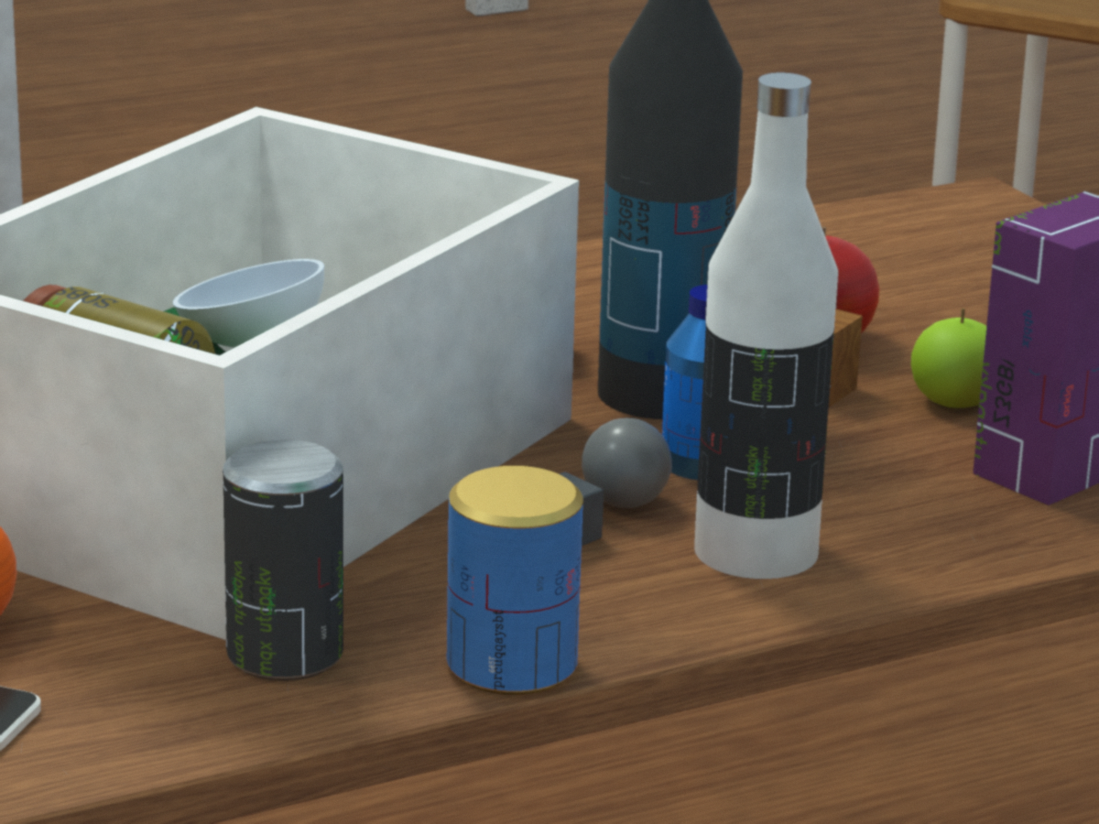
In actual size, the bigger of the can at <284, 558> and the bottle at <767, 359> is the bottle.
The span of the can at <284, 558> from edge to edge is 0.07 metres.
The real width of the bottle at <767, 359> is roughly 0.08 metres.
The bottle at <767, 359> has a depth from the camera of 1.73 metres.
